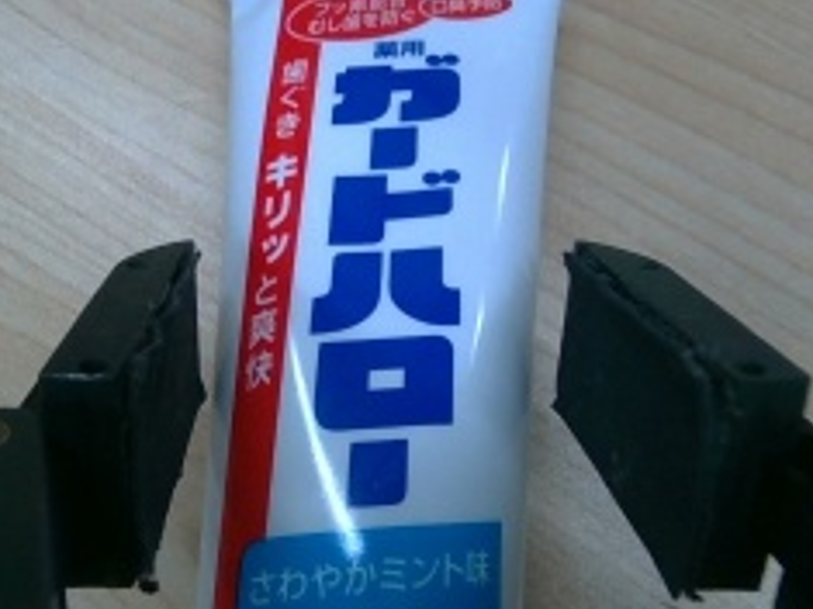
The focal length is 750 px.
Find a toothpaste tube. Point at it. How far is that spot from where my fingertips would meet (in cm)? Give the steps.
Where the fingertips would meet: at (376, 292), depth ≈ 11.2 cm
Toothpaste tube: at (389, 354), depth ≈ 9.7 cm
Ahead = object depth − fingertip depth = 9.7 − 11.2 = -1.5 cm
Right of the fingertips ≈ 0.0 cm
Down from the fingertips ≈ 0.7 cm
Distance = √(ahead² + right² + down²) = √((-1.5)² + 0.0² + 0.7²) = 1.7 cm
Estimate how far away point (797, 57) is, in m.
0.140
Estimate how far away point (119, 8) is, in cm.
14.9
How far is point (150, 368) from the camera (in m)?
0.075
